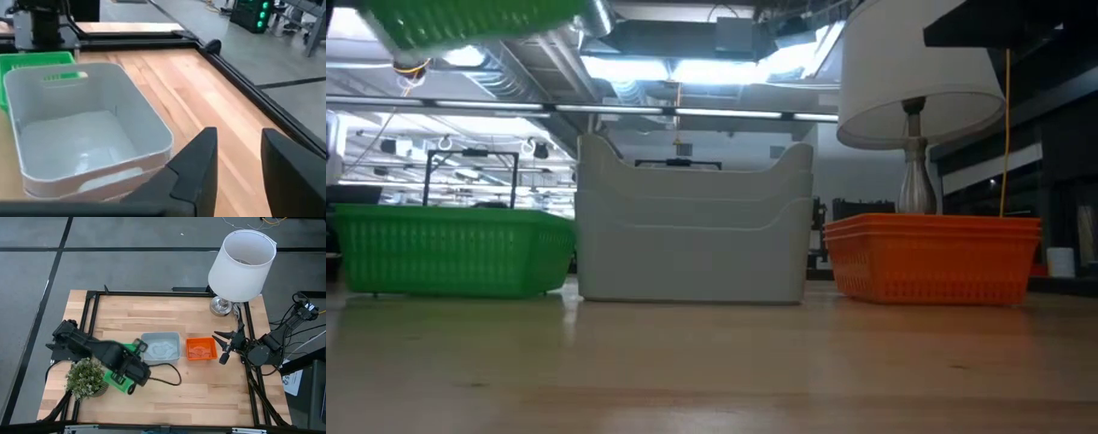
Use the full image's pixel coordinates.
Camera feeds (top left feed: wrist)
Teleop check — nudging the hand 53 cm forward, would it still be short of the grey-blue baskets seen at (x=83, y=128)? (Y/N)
N.
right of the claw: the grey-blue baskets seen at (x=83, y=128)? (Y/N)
N.
